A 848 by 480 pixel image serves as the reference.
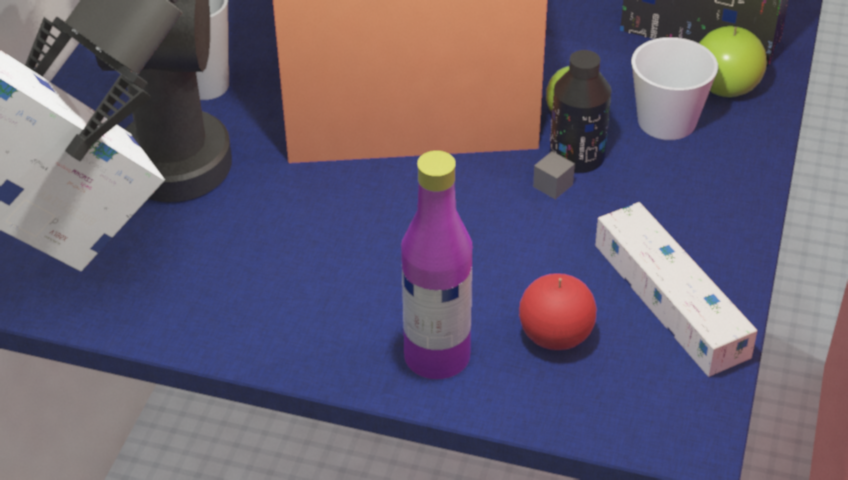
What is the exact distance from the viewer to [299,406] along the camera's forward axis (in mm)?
1342

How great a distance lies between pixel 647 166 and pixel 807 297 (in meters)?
1.08

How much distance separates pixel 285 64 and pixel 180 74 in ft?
0.34

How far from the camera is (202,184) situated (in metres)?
1.51

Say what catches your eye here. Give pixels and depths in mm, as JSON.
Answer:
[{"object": "cube", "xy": [553, 175], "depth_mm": 1496}, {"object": "bottle", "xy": [436, 275], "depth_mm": 1252}]

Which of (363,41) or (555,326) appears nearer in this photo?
(555,326)

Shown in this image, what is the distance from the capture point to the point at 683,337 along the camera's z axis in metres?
1.36

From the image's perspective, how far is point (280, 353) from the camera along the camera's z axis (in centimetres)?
136.9

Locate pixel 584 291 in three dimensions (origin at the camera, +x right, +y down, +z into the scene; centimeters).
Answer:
(14.3, 4.6, 134.1)

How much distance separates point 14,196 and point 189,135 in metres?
0.46

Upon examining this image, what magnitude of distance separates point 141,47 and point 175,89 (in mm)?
413

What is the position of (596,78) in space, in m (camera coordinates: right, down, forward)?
(0.170, -0.159, 1.479)

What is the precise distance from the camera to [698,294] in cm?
136.4

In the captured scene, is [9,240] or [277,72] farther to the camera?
[277,72]

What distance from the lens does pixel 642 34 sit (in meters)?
1.70

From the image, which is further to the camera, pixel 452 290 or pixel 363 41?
pixel 363 41

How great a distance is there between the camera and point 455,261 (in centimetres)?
125.0

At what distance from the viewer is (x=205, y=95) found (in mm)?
1628
